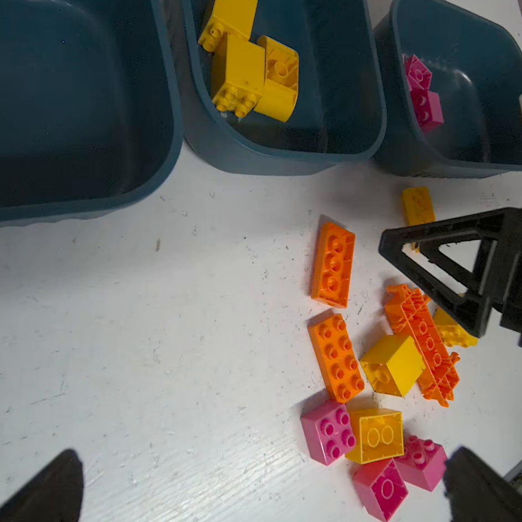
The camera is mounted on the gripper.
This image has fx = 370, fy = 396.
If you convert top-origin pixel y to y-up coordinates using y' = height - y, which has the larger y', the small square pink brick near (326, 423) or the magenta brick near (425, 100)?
the magenta brick
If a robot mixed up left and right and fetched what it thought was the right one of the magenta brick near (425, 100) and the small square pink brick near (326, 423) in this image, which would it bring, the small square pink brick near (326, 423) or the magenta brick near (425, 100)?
the small square pink brick
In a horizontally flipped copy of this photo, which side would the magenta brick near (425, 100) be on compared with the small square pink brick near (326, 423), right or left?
left
